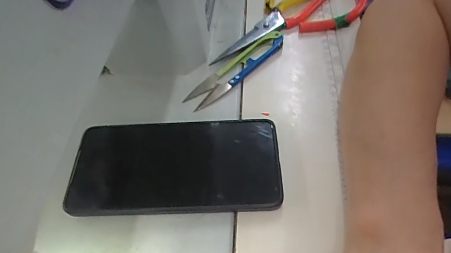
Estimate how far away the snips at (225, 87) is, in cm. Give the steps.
Edge pixels: (183, 102), (279, 31)
Physical span ≈ 11.7 cm
Apparent span = √((279 - 183)² + (102 - 31)²) = 119 px
Focal length ≈ 320 px
Distance from the camera = focal length × physical span / apparent span = 320 × 11.7 / 119 = 31.5 cm
